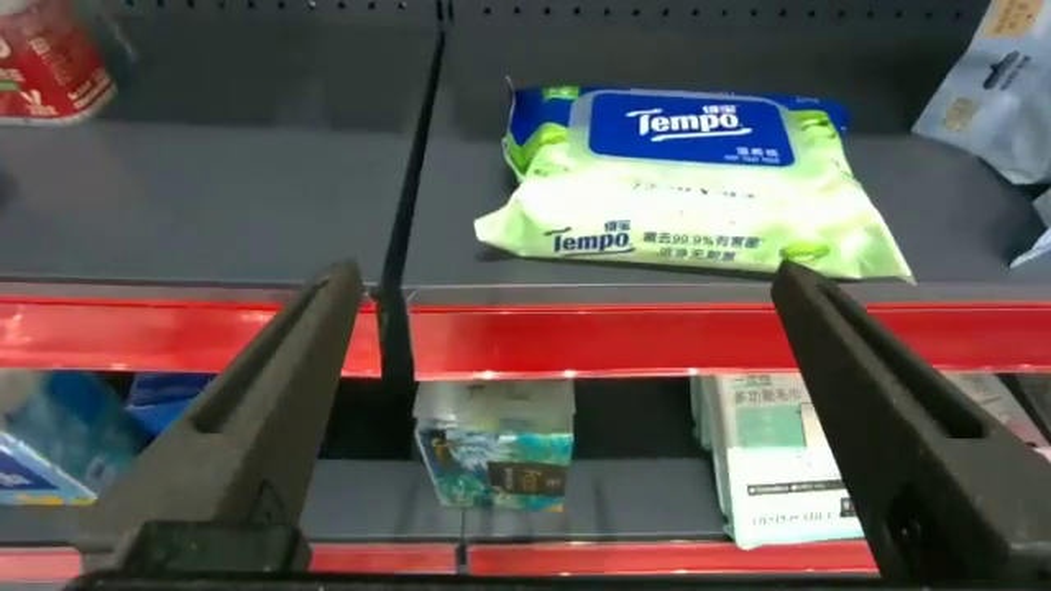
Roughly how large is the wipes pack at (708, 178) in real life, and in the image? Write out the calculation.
Real size ≈ 16.8 cm
Edge pixels: (511, 166), (862, 189)
Apparent size = √((862 - 511)² + (189 - 166)²) = 352 px
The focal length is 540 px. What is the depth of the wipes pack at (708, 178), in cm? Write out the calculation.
Distance = focal length · real size / apparent size = 540 · 16.8 / 352 = 25.8 cm
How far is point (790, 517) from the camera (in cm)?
56.0
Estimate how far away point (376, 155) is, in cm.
33.4
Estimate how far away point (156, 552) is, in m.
0.06
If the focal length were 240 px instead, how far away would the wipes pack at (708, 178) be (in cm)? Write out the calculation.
Distance = focal length · real size / apparent size = 240 · 16.8 / 352 = 11.5 cm
